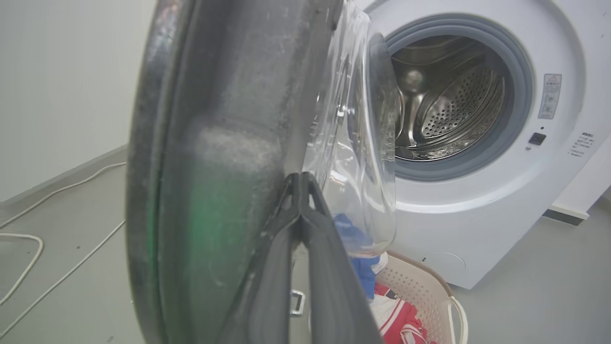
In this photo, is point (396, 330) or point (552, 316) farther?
point (552, 316)

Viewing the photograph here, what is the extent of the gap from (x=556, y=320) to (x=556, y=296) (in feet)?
0.335

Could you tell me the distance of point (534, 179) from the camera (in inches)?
18.22

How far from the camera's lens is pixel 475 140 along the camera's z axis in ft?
1.690

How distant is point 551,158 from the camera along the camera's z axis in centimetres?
43.8

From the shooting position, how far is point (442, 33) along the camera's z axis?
423 millimetres

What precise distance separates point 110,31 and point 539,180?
123.8 cm

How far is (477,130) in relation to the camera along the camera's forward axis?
0.512 m

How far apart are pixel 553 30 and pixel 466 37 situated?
128 millimetres

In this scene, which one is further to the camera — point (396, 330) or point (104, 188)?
point (104, 188)

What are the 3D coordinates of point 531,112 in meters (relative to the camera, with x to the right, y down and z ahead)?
(0.432, -0.100, 0.427)

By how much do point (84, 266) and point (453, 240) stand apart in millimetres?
963

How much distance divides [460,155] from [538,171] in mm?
143

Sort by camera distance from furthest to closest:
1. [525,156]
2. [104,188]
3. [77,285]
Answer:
[104,188] > [77,285] > [525,156]

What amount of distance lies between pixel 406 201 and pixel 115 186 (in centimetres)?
100.1

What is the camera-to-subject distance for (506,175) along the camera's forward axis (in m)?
0.493

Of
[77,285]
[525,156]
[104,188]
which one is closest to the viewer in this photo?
[525,156]

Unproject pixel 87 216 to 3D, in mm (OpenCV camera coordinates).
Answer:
(-692, 165, 733)

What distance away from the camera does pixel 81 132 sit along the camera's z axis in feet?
2.577

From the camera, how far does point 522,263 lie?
806mm

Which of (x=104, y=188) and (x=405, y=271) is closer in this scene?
(x=405, y=271)

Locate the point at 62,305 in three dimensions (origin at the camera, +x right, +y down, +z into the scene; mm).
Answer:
(-560, 325, 512)

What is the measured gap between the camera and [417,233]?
2.022 ft
